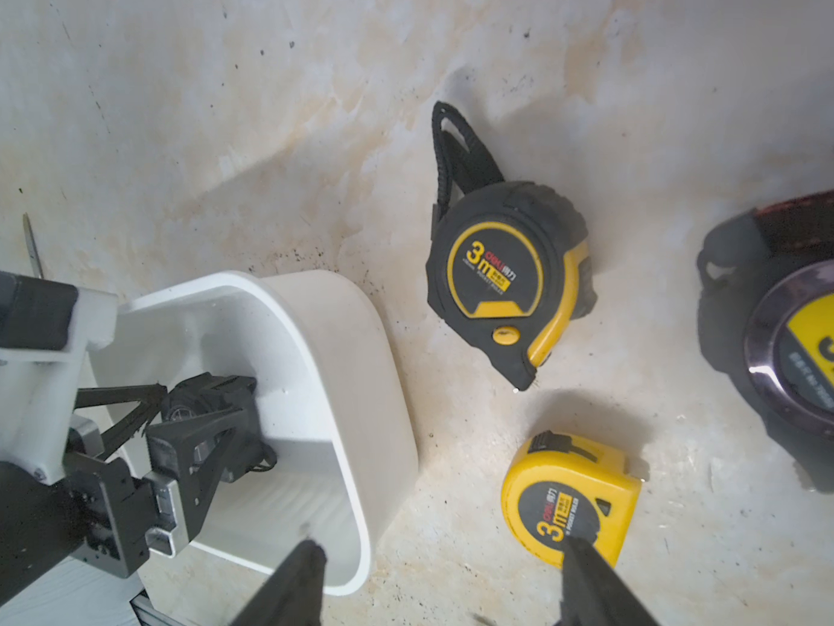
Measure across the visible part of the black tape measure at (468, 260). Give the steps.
Real size ≈ 6.1 cm
Endpoints: (431, 307), (532, 183)
Apparent size = √((532 − 431)² + (307 − 183)²) = 160 px
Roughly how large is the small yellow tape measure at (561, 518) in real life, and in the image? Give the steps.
Real size ≈ 5.7 cm
Endpoints: (547, 562), (588, 439)
Apparent size = √((588 − 547)² + (562 − 439)²) = 130 px
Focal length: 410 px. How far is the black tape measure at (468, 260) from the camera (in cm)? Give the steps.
Distance = focal length × real size ÷ apparent size = 410 × 6.1 ÷ 160 = 15.6 cm
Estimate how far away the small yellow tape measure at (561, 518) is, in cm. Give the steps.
Distance = focal length × real size ÷ apparent size = 410 × 5.7 ÷ 130 = 18.0 cm
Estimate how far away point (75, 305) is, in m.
0.193
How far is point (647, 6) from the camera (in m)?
0.132
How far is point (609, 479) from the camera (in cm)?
16.6
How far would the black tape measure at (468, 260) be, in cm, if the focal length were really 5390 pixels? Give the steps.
Distance = focal length × real size ÷ apparent size = 5390 × 6.1 ÷ 160 = 205.5 cm
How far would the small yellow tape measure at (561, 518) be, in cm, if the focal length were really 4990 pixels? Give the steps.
Distance = focal length × real size ÷ apparent size = 4990 × 5.7 ÷ 130 = 218.8 cm
